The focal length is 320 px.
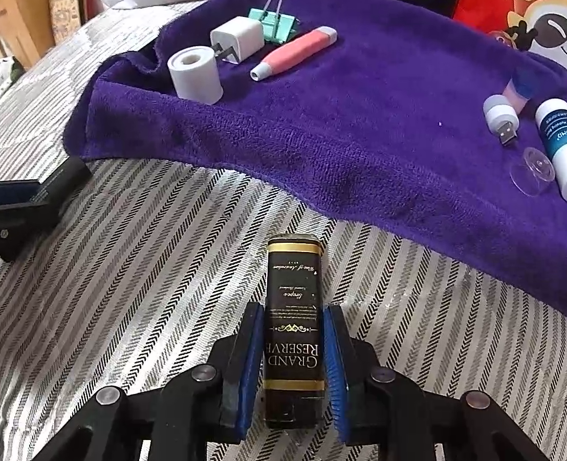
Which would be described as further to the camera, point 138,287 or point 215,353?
point 138,287

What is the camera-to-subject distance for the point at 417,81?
0.194 m

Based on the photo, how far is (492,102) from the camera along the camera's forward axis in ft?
0.538

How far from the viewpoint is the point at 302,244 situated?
0.131m

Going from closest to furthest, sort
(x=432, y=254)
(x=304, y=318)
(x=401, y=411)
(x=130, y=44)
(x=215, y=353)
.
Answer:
1. (x=401, y=411)
2. (x=215, y=353)
3. (x=304, y=318)
4. (x=432, y=254)
5. (x=130, y=44)

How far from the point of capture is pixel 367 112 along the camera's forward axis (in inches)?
6.92

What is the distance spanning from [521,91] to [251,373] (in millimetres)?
243

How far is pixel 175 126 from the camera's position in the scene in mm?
144

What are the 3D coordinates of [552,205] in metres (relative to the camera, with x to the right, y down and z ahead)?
(0.171, -0.017, 0.146)

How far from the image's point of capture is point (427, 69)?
0.666ft

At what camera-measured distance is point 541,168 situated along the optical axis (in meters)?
0.139

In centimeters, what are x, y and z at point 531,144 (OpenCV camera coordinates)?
(18.0, -6.4, 17.0)

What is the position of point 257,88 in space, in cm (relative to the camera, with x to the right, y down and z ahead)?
(-1.7, -9.0, 18.6)

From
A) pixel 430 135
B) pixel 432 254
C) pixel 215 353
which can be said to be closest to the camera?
pixel 215 353

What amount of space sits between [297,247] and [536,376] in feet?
0.448

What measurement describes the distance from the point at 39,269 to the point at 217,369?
0.431ft

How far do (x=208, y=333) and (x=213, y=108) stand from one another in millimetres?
96

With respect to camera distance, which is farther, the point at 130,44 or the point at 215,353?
the point at 130,44

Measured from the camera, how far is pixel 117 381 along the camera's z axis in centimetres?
11.1

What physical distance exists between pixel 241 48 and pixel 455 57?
0.582 feet

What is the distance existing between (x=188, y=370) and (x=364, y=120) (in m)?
0.158

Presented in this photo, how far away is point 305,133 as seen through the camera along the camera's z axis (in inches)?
4.79

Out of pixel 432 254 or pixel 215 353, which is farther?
pixel 432 254
